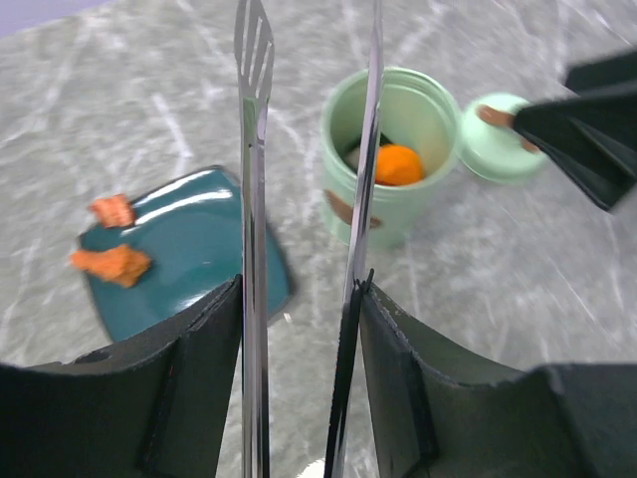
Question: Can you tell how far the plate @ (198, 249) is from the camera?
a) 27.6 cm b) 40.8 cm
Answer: b

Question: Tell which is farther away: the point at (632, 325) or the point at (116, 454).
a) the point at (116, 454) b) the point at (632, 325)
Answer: b

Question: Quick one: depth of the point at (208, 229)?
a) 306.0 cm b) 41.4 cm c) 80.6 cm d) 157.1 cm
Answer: b

